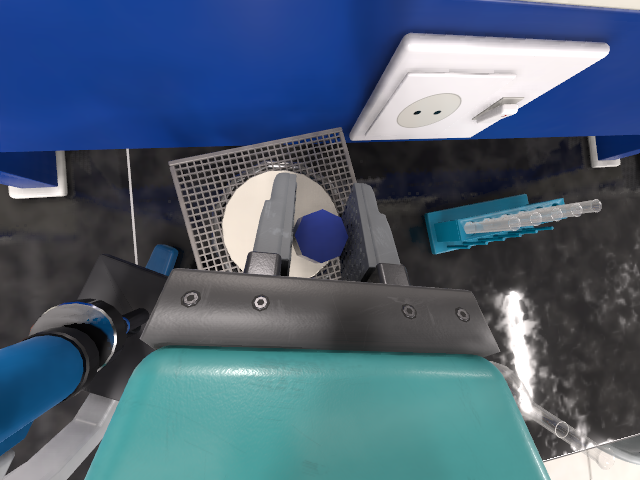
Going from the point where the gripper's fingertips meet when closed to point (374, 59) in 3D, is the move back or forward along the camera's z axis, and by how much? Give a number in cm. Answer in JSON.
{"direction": "forward", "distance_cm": 2.0}

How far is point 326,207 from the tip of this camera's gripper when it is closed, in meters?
0.05

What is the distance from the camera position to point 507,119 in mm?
252

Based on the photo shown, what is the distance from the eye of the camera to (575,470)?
58.77 inches

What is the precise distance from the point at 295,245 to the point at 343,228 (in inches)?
1.07

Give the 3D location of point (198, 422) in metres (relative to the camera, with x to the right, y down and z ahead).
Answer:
(-0.023, 0.035, 0.044)

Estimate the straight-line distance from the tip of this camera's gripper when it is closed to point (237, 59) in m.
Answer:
0.10

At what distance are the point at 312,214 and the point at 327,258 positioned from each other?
0.88 inches

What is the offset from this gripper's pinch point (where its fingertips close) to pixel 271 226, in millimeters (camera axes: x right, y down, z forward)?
(-18, 15, -42)

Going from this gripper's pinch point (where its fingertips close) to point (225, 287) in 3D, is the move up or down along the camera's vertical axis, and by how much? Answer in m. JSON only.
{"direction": "down", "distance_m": 0.033}

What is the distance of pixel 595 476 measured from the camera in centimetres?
151.4

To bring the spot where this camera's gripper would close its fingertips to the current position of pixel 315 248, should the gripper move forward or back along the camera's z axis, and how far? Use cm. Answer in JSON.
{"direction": "back", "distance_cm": 2.1}

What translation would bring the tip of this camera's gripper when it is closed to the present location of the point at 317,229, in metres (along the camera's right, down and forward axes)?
(-0.001, 0.015, -0.021)

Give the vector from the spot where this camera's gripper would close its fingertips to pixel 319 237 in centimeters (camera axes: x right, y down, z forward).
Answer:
(0.0, 1.9, -2.1)

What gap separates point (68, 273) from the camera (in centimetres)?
32.6

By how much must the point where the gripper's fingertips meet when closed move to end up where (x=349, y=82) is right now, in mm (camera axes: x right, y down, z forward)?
(22, -98, 40)

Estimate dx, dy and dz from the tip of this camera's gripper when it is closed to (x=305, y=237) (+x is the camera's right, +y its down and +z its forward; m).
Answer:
(-0.007, 0.019, -0.022)

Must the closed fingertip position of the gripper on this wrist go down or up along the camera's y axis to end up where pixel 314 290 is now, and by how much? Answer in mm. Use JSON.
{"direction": "down", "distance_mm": 35}

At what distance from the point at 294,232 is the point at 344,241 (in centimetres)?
2.5

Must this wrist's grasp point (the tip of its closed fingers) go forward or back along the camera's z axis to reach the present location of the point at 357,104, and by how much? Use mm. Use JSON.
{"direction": "forward", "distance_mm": 68}
